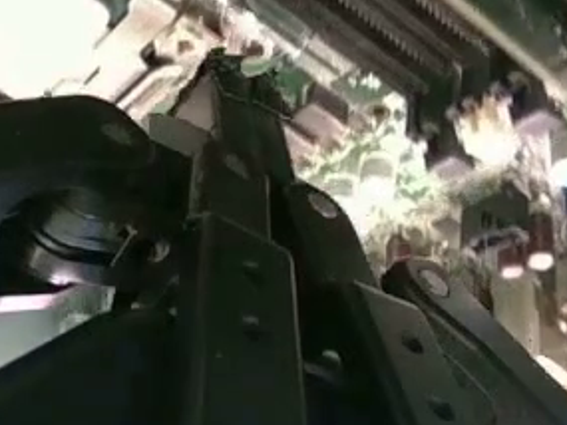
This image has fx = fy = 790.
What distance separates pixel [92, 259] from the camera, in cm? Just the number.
11.1
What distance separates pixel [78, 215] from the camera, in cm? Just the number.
10.7
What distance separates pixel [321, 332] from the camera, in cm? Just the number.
10.3
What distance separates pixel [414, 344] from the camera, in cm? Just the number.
9.7
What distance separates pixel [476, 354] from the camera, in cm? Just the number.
11.0
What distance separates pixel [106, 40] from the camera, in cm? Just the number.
16.0
